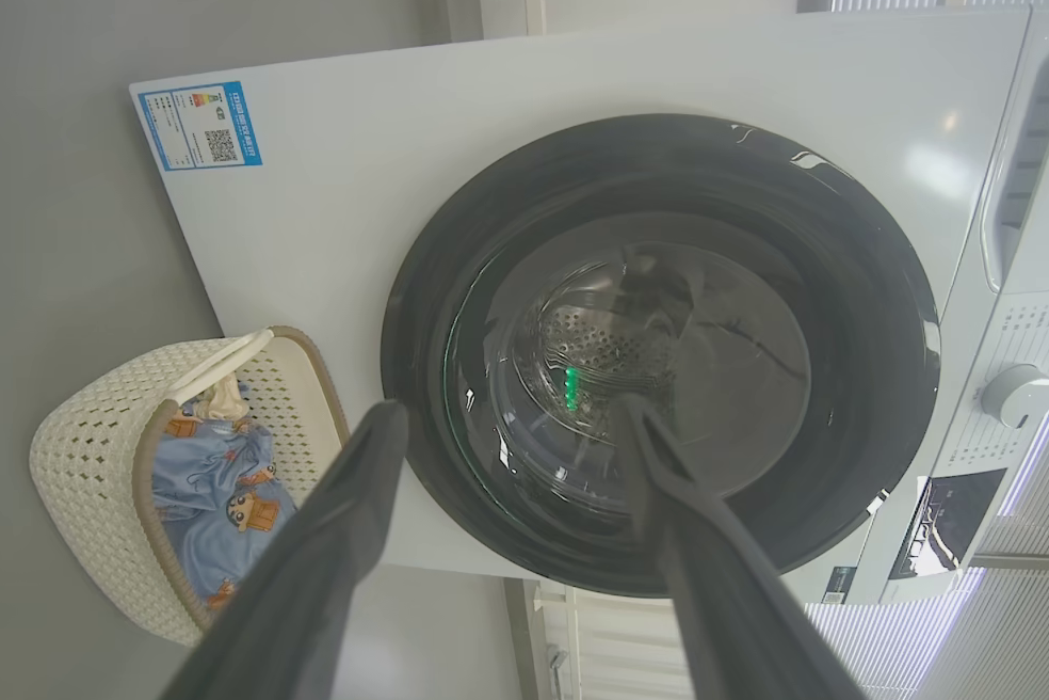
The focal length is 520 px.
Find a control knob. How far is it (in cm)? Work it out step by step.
Pixel: (1015, 393)
Opposite edges: (996, 419), (1042, 372)
Size in pixels = √((1042 − 996)² + (419 − 372)²) = 66 px
True size ≈ 5.3 cm
Distance from the camera = focal length × true size / size in pixels = 520 × 5.3 / 66 = 41.8 cm
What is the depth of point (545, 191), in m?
0.406
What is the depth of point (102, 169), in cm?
45.0
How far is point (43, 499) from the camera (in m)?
0.383
